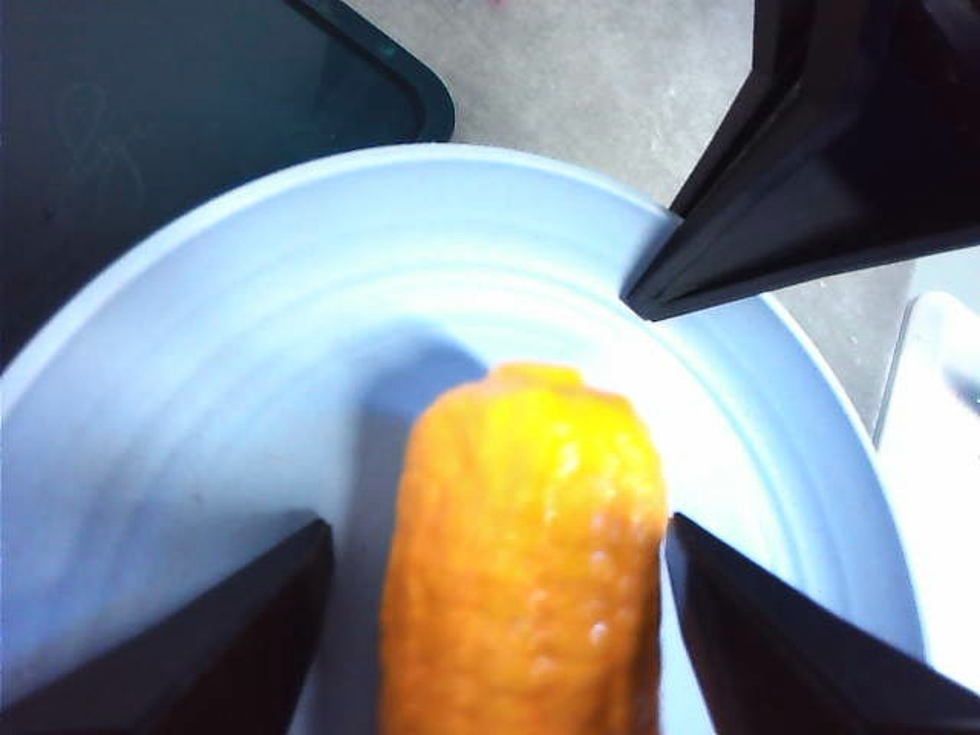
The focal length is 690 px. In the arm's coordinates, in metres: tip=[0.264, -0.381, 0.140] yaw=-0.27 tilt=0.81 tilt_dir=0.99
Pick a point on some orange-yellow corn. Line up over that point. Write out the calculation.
Orange-yellow corn: at (521, 568)
Where the gripper would land: (507, 535)
Error right in the picture ≈ -0.005 m, ignoring height (the point only appears right of the landing spot because of the viewpoint)
Error up in the picture ≈ -0.008 m
Picture right, in the arm's axes = (cos(yaw), sin(yaw)) = (cos(-0.27), sin(-0.27)) = (0.964, -0.267)
Picture up, in the arm's axes = (-sin(yaw), cos(yaw)) = (0.267, 0.964)
Move = error right × picture right + error up × picture up = -0.005 × (0.964, -0.267) + (-0.008) × (0.267, 0.964) = (-0.007, -0.006) m
New position = tip + move = (0.264, -0.381) + (-0.007, -0.006) = (0.257, -0.387) m
Distance to move = √((-0.007)² + (-0.006)²) = 0.009 m
Already lined up (within 0.02 m)? 0.009 < 0.02, so yes
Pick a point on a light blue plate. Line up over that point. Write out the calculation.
Light blue plate: at (201, 385)
Where the gripper would land: (507, 535)
Error right in the picture ≈ -0.053 m
Error up in the picture ≈ 0.024 m
Picture right, in the arm's axes = (cos(yaw), sin(yaw)) = (cos(-0.27), sin(-0.27)) = (0.964, -0.267)
Picture up, in the arm's axes = (-sin(yaw), cos(yaw)) = (0.267, 0.964)
Move = error right × picture right + error up × picture up = -0.053 × (0.964, -0.267) + 0.024 × (0.267, 0.964) = (-0.045, 0.037) m
New position = tip + move = (0.264, -0.381) + (-0.045, 0.037) = (0.219, -0.344) m
Distance to move = √((-0.045)² + 0.037²) = 0.058 m
Already lined up (within 0.02 m)? 0.058 ≥ 0.02, so no
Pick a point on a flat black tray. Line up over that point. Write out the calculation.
Flat black tray: at (155, 124)
Where the gripper would land: (507, 535)
Error right in the picture ≈ -0.095 m
Error up in the picture ≈ 0.152 m
Picture right, in the arm's axes = (cos(yaw), sin(yaw)) = (cos(-0.27), sin(-0.27)) = (0.964, -0.267)
Picture up, in the arm's axes = (-sin(yaw), cos(yaw)) = (0.267, 0.964)
Move = error right × picture right + error up × picture up = -0.095 × (0.964, -0.267) + 0.152 × (0.267, 0.964) = (-0.051, 0.172) m
New position = tip + move = (0.264, -0.381) + (-0.051, 0.172) = (0.213, -0.209) m
Distance to move = √((-0.051)² + 0.172²) = 0.179 m
Already lined up (within 0.02 m)? 0.179 ≥ 0.02, so no
